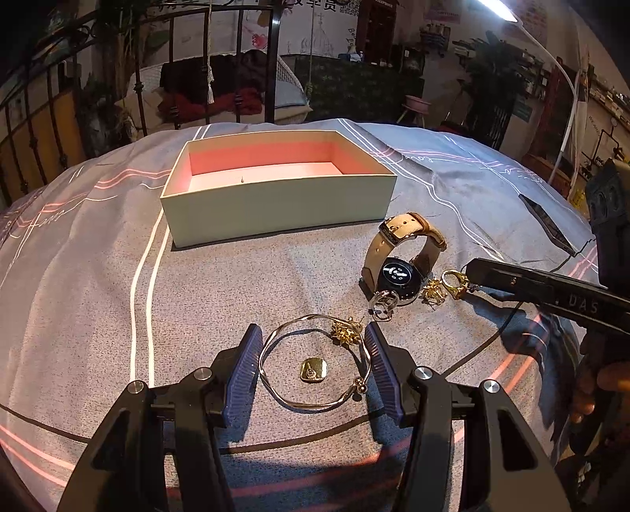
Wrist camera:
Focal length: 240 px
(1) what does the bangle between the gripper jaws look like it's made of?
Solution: It looks like shiny metal.
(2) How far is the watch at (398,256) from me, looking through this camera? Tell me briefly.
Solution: The depth is 0.190 m.
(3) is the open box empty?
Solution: Yes, looks empty.
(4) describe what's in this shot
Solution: A gripper's jaws sit around a bangle with charms on a blue-grey bedspread, with a tan-strapped watch, other small jewelry, an open box with a pink interior and a second gripper labelled DAS nearby, and a cluttered room behind.
